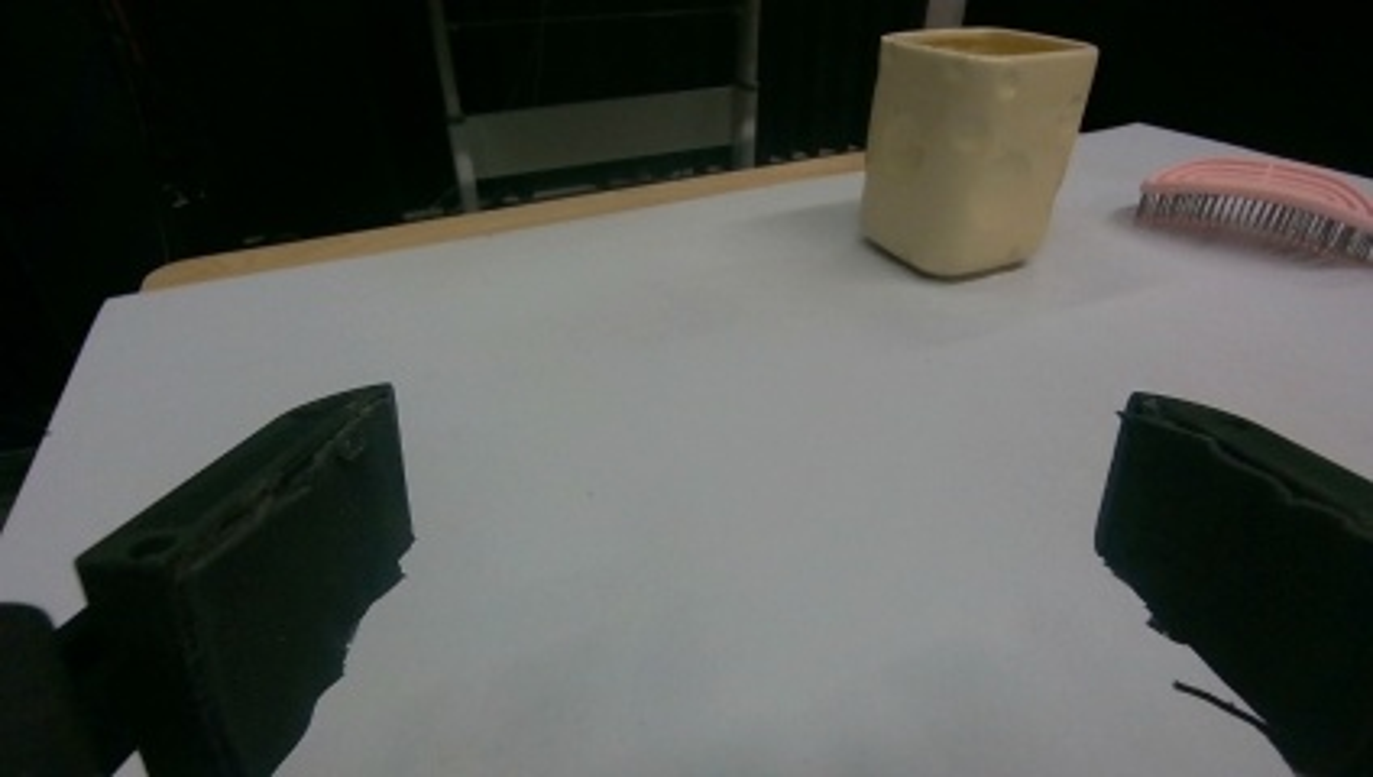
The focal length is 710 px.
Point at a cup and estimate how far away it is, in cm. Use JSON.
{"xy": [976, 150], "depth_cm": 33.0}
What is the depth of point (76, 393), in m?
0.293
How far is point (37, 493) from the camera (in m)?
0.243
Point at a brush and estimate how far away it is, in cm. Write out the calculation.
Location: (1270, 202)
Edge pixels: (1254, 234), (1269, 161)
Size in pixels = √((1269 − 1254)² + (234 − 161)²) = 75 px
Actual size ≈ 4.5 cm
Depth = focal length × actual size ÷ size in pixels = 710 × 4.5 ÷ 75 = 42.6 cm
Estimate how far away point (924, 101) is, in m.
0.339
